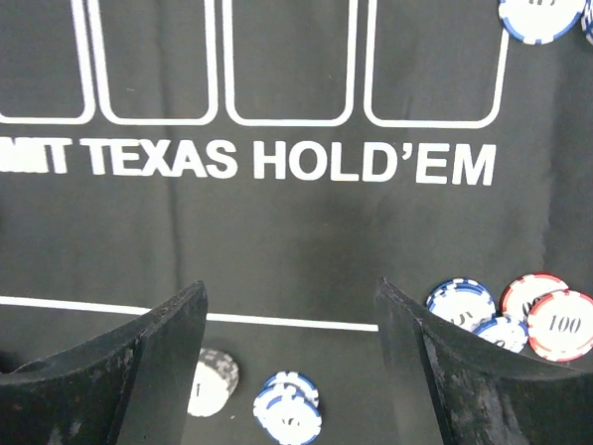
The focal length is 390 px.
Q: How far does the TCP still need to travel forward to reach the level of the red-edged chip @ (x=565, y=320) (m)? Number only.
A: 0.026
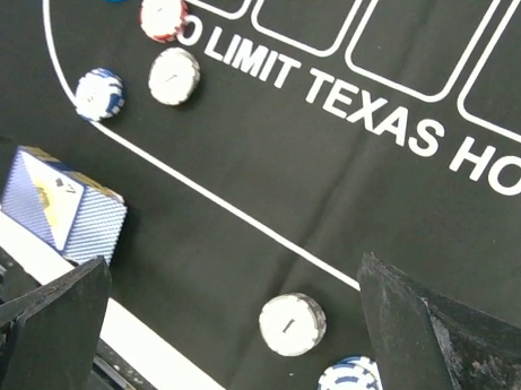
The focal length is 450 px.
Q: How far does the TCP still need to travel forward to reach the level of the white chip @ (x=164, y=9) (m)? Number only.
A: 0.262
